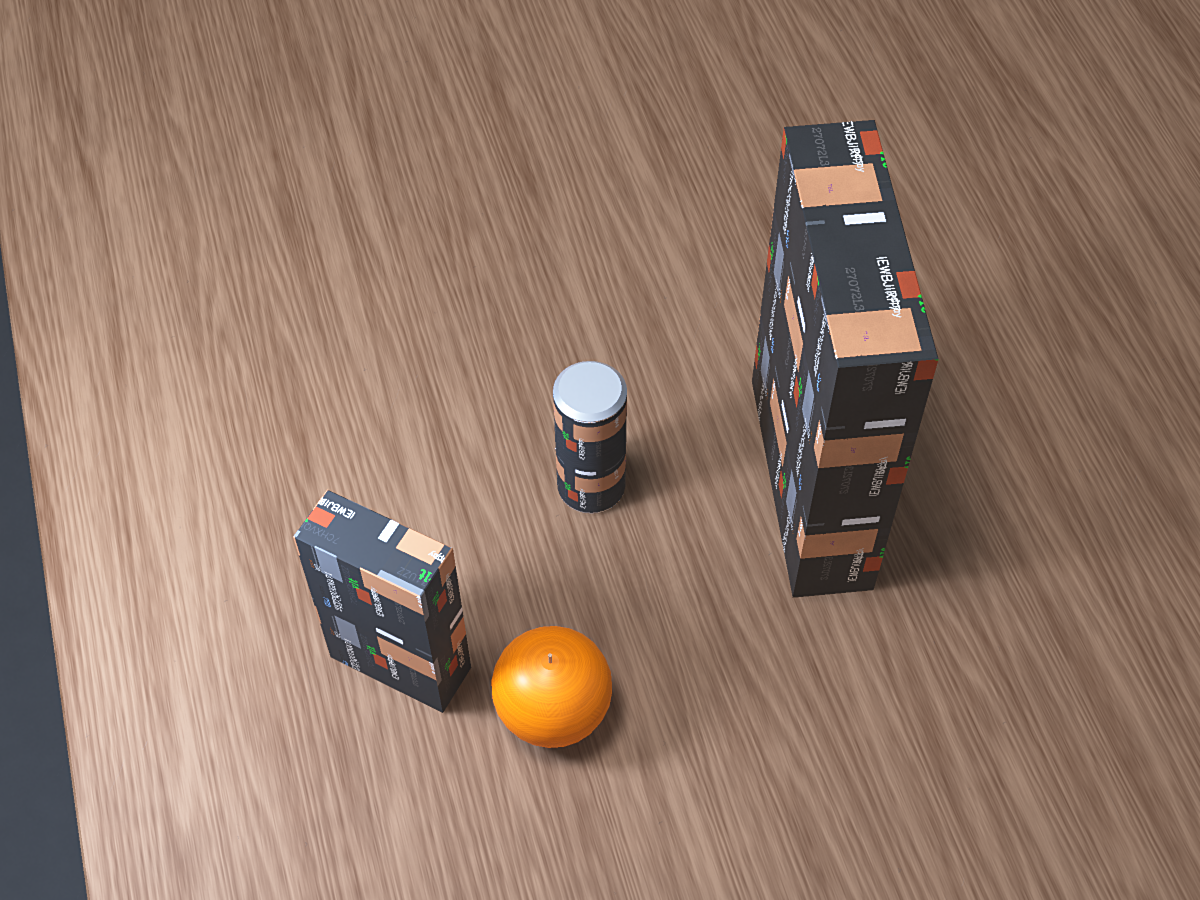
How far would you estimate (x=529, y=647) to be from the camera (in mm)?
1143

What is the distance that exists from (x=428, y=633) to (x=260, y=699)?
182 millimetres

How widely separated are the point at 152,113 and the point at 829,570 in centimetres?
76.3

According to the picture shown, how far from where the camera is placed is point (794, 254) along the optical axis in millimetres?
1113

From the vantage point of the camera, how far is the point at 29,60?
5.122ft

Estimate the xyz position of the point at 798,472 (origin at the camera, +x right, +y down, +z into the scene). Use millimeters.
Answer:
(140, 16, 1173)

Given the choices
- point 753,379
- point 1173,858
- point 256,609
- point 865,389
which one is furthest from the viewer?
point 753,379

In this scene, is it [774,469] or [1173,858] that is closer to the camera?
[1173,858]

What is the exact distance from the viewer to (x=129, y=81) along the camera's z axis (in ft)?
5.071

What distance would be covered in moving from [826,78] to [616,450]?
0.511 m

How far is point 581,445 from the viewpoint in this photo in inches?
47.46

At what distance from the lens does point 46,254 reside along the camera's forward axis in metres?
1.432

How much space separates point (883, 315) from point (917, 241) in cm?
43.7

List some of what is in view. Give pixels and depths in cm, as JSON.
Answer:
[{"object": "box", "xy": [385, 599], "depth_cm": 108.0}]

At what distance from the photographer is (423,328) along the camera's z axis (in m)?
1.387

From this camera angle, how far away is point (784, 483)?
1.237m

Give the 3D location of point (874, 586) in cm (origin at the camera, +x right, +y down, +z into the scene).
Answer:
(20.5, 10.2, 124.5)

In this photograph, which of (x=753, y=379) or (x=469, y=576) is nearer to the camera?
(x=469, y=576)
